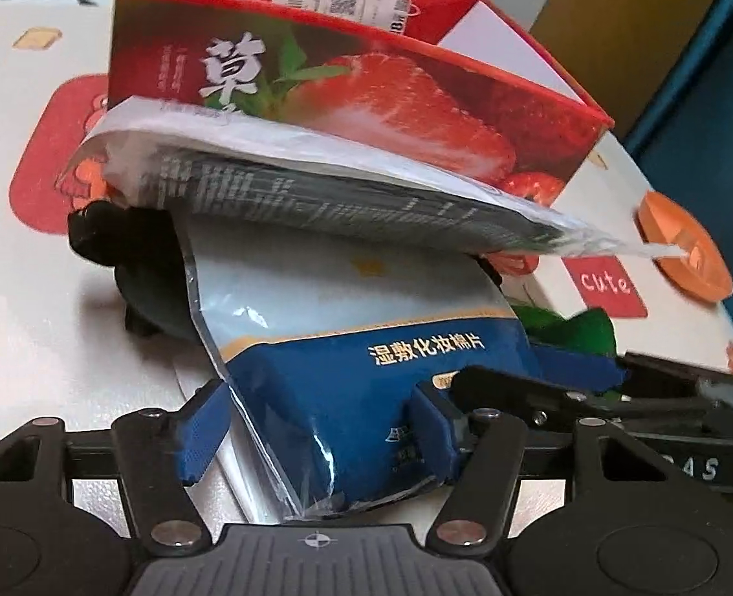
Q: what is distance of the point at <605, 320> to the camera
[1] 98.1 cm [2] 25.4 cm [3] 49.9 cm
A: 2
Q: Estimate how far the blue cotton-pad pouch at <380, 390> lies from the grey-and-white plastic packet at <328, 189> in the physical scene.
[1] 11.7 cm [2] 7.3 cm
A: 2
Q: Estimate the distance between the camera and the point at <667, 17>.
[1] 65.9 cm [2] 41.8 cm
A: 1
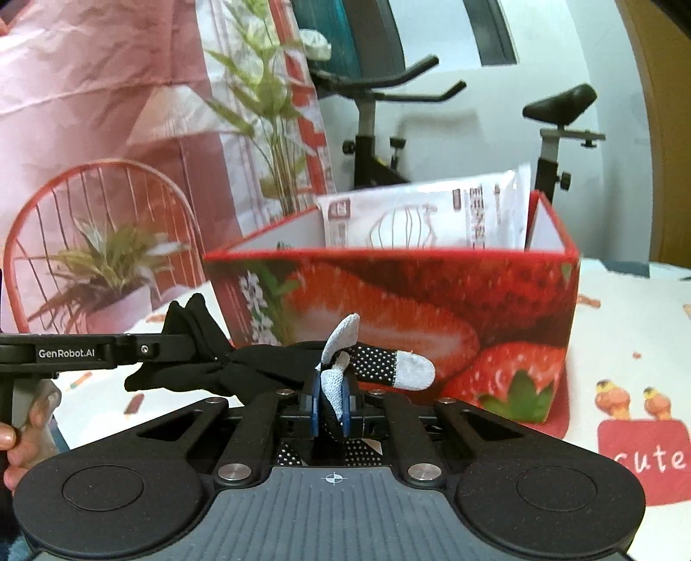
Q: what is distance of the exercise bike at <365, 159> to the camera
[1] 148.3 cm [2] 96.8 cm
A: 2
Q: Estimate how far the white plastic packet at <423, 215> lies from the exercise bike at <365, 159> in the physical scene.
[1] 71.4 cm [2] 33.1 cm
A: 1
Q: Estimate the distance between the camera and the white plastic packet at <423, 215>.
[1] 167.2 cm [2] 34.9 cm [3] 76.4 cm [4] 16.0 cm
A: 2
